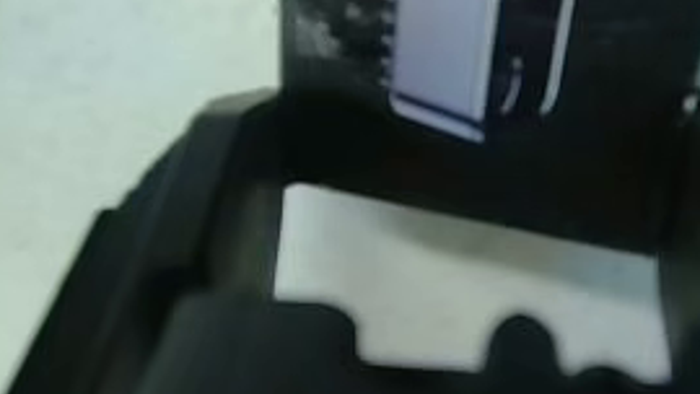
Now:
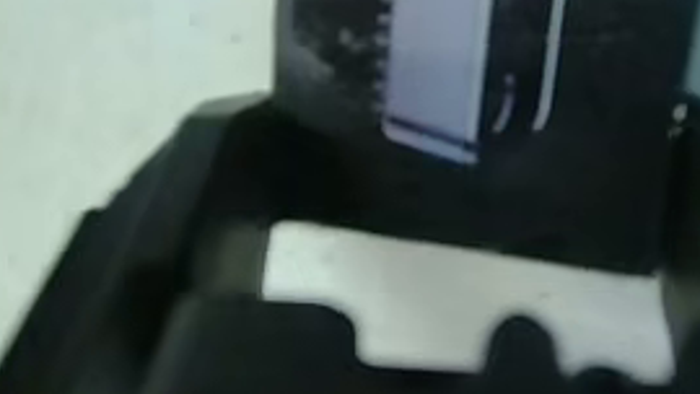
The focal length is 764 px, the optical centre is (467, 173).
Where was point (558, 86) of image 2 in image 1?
moved
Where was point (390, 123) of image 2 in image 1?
moved
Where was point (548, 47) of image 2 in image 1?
moved
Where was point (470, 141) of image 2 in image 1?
moved
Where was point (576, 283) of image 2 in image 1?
hidden
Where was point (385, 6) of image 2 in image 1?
moved
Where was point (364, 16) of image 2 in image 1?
moved
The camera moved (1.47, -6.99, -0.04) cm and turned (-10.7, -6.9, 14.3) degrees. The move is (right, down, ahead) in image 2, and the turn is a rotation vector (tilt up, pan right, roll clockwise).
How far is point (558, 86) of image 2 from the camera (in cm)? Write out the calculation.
Same point in image 1: it moved, so can't triangulate
Depth by eye ~ 9.9 cm
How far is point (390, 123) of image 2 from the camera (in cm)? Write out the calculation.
Same point in image 1: it moved, so can't triangulate
Depth by eye ~ 10.4 cm
